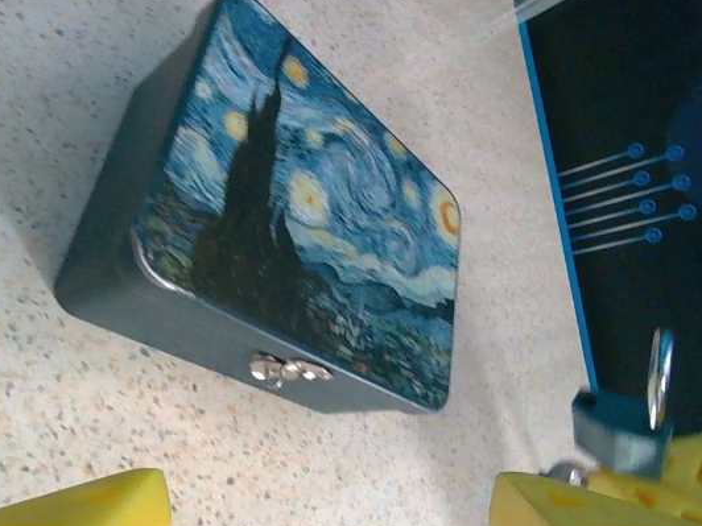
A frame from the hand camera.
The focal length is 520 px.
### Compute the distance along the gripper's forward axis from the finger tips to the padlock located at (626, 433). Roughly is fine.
roughly 41mm

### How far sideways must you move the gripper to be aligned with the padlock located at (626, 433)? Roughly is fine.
80mm to the right

